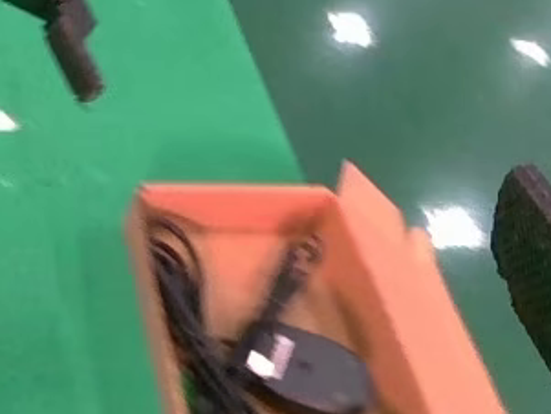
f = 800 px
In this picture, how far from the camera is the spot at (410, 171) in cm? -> roughly 189.8 centimeters
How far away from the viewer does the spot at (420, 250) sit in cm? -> roughly 78.1 centimeters
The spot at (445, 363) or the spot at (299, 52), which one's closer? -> the spot at (445, 363)
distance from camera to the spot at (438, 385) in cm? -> roughly 67.4 centimeters
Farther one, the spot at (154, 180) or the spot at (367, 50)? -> the spot at (367, 50)
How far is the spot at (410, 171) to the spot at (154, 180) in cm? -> roughly 128.9 centimeters
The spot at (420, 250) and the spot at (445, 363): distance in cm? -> roughly 12.1 centimeters
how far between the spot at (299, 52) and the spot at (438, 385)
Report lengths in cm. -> roughly 149.3 centimeters
